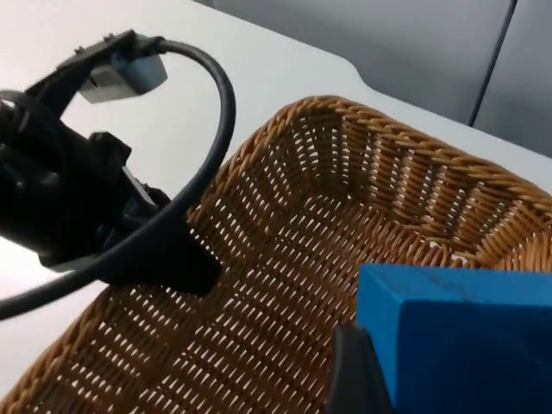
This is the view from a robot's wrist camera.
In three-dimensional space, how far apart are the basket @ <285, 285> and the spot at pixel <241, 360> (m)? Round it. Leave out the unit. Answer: 0.06
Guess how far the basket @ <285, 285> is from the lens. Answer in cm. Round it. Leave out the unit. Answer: 40
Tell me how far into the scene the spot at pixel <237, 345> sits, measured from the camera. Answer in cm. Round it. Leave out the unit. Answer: 38
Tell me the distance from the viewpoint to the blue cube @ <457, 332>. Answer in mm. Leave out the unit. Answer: 92
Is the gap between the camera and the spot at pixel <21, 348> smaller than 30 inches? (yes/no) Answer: Yes
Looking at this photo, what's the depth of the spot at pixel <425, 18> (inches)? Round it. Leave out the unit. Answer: 22
